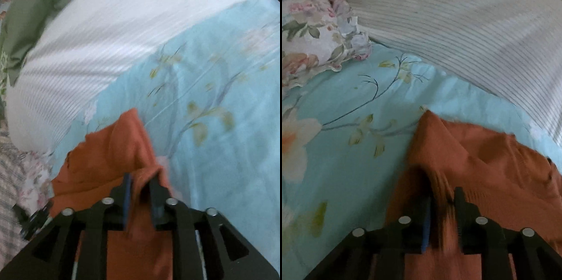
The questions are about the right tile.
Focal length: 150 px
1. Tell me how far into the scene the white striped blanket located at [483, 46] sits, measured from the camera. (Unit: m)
0.265m
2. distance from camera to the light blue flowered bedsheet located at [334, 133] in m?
0.165m
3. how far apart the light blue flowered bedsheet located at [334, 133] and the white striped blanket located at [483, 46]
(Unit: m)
0.317m
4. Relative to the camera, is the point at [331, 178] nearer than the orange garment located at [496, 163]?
yes
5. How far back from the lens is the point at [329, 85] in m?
0.201m
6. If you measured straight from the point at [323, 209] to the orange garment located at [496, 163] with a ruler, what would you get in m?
0.215m
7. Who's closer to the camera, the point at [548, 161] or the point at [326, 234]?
the point at [326, 234]
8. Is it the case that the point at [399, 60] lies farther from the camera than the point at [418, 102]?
yes
